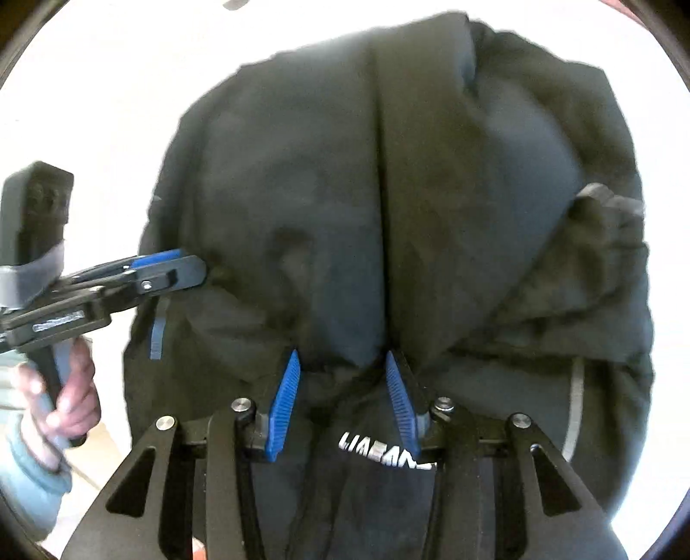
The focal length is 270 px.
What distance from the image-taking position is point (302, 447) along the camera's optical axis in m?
0.159

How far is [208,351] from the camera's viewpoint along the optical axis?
15.8 centimetres

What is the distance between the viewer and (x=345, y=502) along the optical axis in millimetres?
129

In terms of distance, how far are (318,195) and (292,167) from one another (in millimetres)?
23

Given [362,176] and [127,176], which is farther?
[127,176]

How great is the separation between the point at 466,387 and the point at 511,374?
0.029 m

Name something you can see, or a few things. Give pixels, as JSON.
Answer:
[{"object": "jacket", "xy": [388, 181]}]

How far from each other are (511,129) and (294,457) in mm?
232

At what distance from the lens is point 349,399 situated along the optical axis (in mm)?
161

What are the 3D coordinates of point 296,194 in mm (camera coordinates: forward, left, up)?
(129, 24, 48)

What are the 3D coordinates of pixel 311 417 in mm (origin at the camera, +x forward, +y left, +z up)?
(165, 21, -87)

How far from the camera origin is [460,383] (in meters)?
0.132

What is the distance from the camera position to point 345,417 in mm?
159

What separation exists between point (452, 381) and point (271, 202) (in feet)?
0.457

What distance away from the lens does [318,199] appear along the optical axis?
128mm

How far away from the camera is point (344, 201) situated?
0.419 feet
